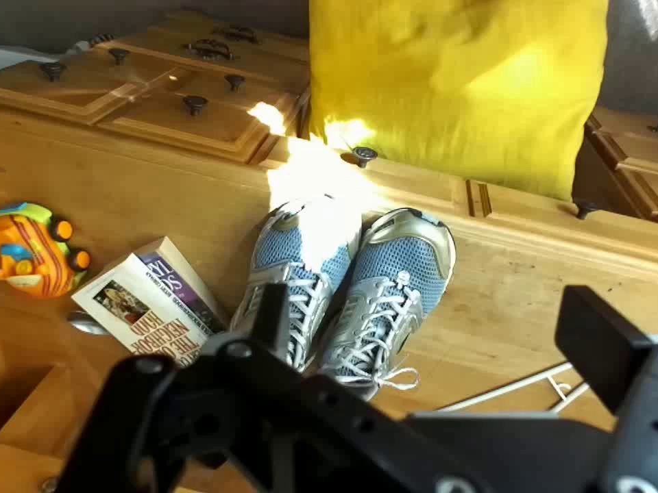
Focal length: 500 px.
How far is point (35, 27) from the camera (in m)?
1.243
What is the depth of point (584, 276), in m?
0.536
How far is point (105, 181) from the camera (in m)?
0.568
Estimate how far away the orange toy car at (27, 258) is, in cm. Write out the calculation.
Physical size ≈ 9.4 cm
Edge pixels: (11, 286), (55, 216)
Size in pixels = √((55 - 11)² + (286 - 216)²) = 83 px
Distance from the camera = focal length · physical size / size in pixels = 500 · 9.4 / 83 = 56.6 cm
